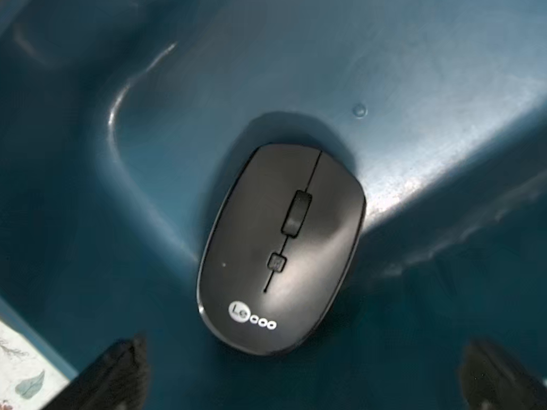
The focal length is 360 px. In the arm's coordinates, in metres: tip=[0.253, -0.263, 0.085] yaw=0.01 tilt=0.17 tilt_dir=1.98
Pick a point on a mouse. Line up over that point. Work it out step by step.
Mouse: pixel (280, 249)
Where the gripper would land: (306, 258)
Offset right in the picture ≈ -0.010 m
Offset up in the picture ≈ 0.003 m
Picture right, in the arm's axes = (cos(yaw), sin(yaw)) = (cos(0.01), sin(0.01)) = (1.000, 0.010)
Picture up, in the arm's axes = (-sin(yaw), cos(yaw)) = (-0.010, 1.000)
Move = offset right × picture right + offset up × picture up = -0.010 × (1.000, 0.010) + 0.003 × (-0.010, 1.000) = (-0.010, 0.003) m
Target = tip + move = (0.253, -0.263) + (-0.010, 0.003) = (0.243, -0.260) m
Length of the move = √((-0.010)² + 0.003²) = 0.010 m
Lined up before the move (within 0.02 m)? 0.010 < 0.02, so yes
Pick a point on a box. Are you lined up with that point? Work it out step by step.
Box: pixel (507, 1)
Where the gripper would land: (306, 258)
Offset right in the picture ≈ 0.070 m
Offset up in the picture ≈ 0.085 m
Picture right, in the arm's axes = (cos(yaw), sin(yaw)) = (cos(0.01), sin(0.01)) = (1.000, 0.010)
Picture up, in the arm's axes = (-sin(yaw), cos(yaw)) = (-0.010, 1.000)
Move = offset right × picture right + offset up × picture up = 0.070 × (1.000, 0.010) + 0.085 × (-0.010, 1.000) = (0.069, 0.086) m
Target = tip + move = (0.253, -0.263) + (0.069, 0.086) = (0.322, -0.177) m
Length of the move = √(0.069² + 0.086²) = 0.110 m
Lined up (within 0.02 m)? 0.110 ≥ 0.02, so no
